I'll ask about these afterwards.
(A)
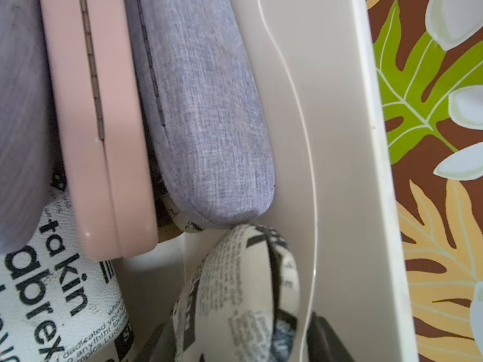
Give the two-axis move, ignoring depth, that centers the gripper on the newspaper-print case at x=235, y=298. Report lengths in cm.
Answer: Left: 0.0cm; up: 1.4cm
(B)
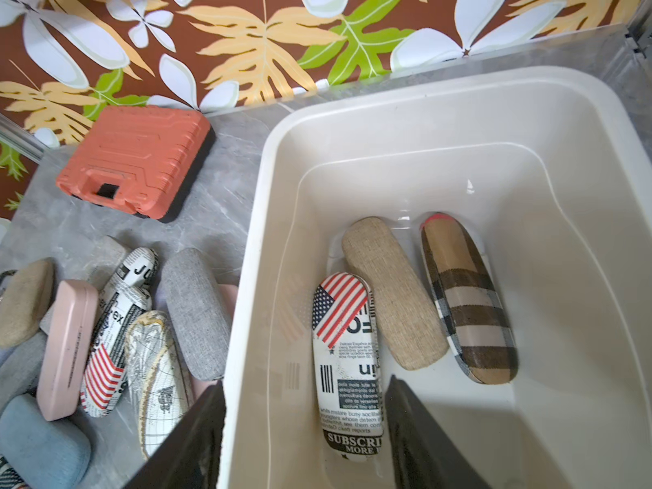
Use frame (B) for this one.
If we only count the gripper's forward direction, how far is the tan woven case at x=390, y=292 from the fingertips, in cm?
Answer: 17.3cm
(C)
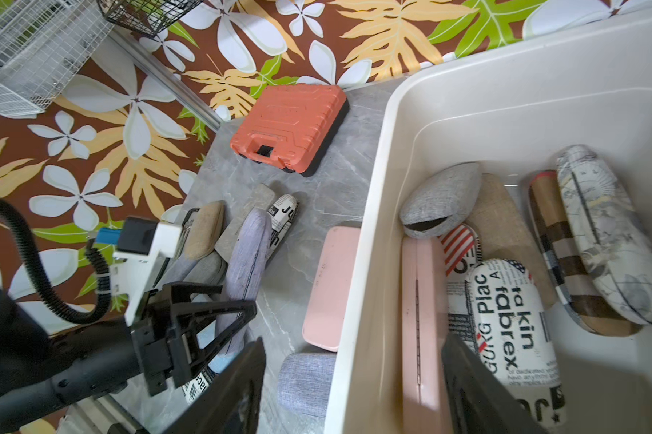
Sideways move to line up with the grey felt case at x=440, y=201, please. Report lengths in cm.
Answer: Right: 7.6cm
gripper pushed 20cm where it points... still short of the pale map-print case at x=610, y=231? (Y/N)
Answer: N
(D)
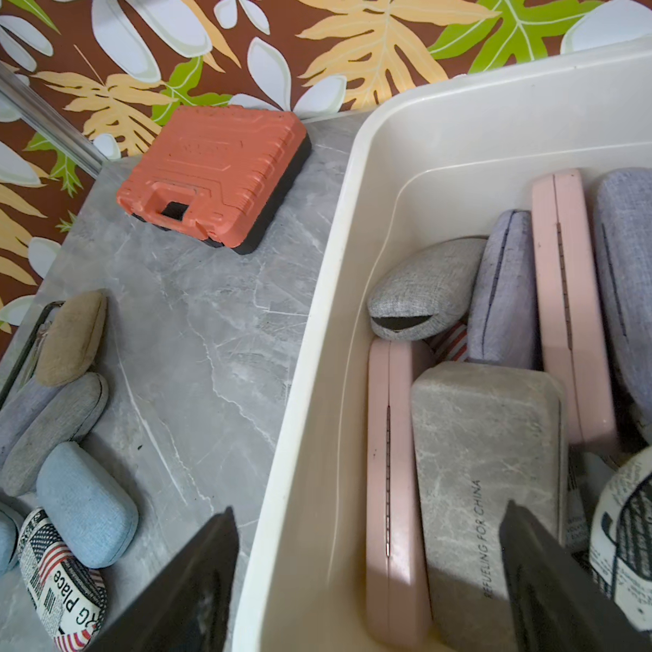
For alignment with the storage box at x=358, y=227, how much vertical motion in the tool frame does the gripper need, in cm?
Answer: Up: 3.9cm
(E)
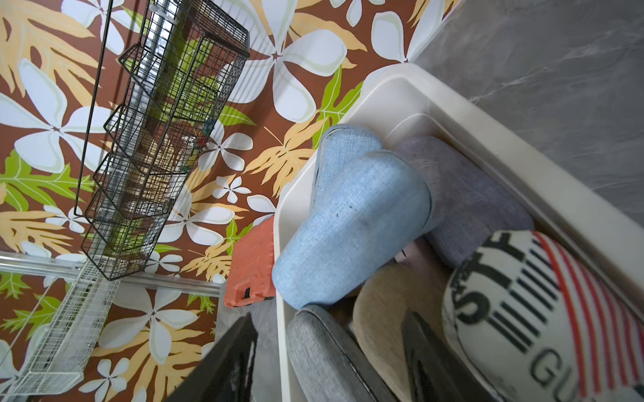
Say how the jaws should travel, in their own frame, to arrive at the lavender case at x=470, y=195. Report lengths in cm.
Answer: Right: 11.1cm; up: 1.5cm; forward: 9.2cm
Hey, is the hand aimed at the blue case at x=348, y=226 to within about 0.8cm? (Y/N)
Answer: N
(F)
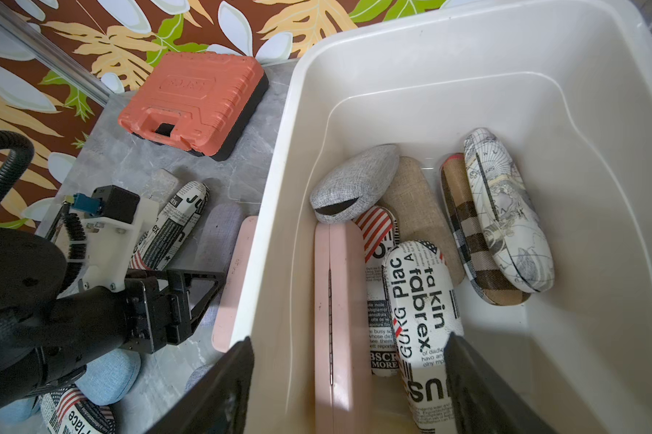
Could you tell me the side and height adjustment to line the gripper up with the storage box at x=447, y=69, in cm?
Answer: Right: 9.1cm; up: 9.9cm
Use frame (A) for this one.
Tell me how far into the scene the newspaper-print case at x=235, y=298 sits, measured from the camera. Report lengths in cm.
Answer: 9.3cm
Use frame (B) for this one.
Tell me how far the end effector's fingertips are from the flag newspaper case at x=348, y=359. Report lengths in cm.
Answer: 18.4cm
